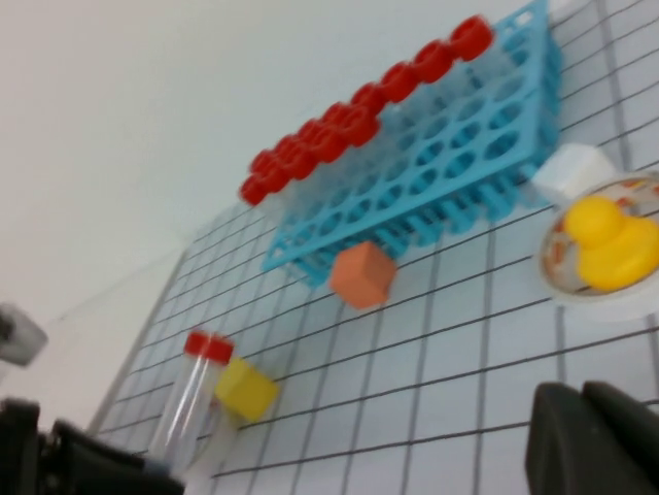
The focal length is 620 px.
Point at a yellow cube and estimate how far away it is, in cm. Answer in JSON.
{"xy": [245, 392], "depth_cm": 46.1}
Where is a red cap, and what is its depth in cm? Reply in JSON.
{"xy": [472, 36], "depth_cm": 38.7}
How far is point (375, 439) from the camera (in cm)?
36.6
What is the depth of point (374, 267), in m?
0.443
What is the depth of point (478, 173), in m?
0.381
